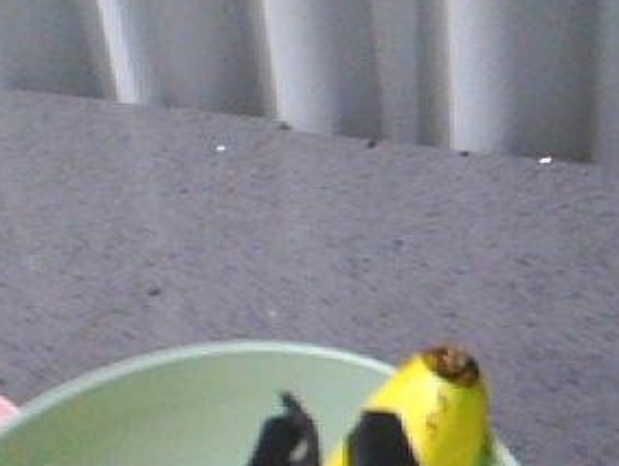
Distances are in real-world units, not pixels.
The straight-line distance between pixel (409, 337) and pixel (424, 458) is 22 cm.
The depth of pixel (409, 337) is 53 cm.
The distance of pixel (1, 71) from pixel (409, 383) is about 63 cm.
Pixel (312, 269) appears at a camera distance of 59 cm.
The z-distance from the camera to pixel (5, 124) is 80 cm.
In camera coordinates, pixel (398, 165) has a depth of 68 cm.
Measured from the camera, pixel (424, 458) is 32 cm away.
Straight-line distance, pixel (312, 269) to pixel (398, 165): 12 cm.
